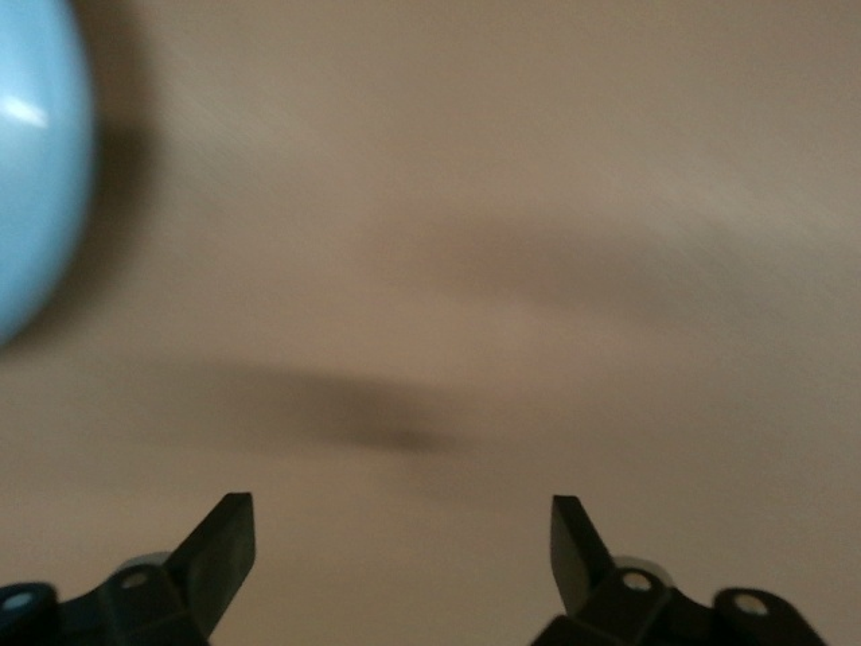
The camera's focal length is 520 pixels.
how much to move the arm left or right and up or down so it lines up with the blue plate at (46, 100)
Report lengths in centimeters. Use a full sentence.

In the wrist camera view, aligning the jaws with the blue plate takes a move of 12.0 cm left and 13.8 cm up.

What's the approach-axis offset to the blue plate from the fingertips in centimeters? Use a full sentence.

Counting only the direction the gripper points, the blue plate is ahead of the jaw tips by 2.1 cm.

